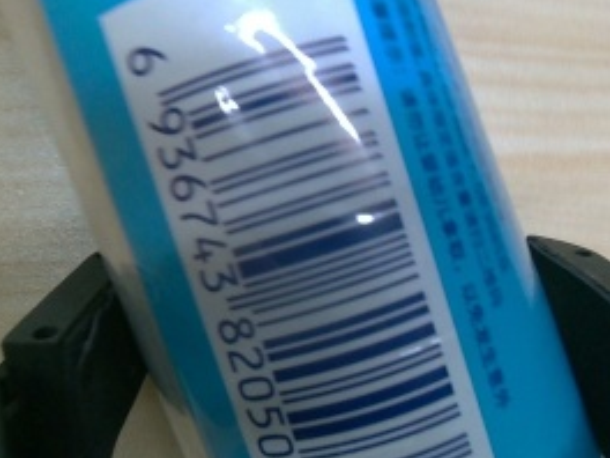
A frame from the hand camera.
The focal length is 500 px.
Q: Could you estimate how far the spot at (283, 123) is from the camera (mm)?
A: Its depth is about 56 mm.
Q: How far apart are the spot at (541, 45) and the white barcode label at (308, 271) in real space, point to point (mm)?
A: I'd say 106 mm.
